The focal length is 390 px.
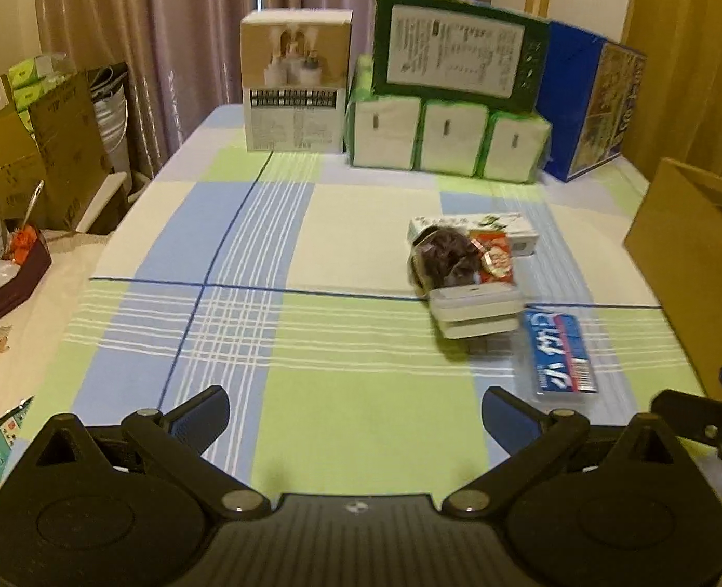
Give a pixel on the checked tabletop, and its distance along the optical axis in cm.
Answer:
(366, 236), 37.3 cm

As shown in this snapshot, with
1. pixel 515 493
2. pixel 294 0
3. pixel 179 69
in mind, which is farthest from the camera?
pixel 179 69

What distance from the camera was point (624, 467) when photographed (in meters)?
0.060

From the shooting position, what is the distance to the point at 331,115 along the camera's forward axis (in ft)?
1.472

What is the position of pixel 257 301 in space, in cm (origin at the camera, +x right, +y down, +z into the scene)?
(-8.3, 0.6, 30.7)

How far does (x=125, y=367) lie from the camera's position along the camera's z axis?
9.86 inches

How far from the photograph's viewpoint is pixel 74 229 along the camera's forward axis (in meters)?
0.867

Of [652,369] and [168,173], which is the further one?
[168,173]

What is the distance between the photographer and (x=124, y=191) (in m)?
1.157

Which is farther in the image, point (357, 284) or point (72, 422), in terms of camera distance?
point (357, 284)

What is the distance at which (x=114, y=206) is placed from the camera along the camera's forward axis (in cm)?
108.0

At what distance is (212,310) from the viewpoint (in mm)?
297

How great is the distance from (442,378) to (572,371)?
9.4 centimetres

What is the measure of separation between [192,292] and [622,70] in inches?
25.27

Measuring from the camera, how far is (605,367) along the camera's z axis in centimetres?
27.6

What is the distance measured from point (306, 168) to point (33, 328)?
2.110 feet

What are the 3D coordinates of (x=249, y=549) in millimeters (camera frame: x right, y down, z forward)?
(-17, 38, 48)

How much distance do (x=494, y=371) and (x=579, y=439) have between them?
20.1cm
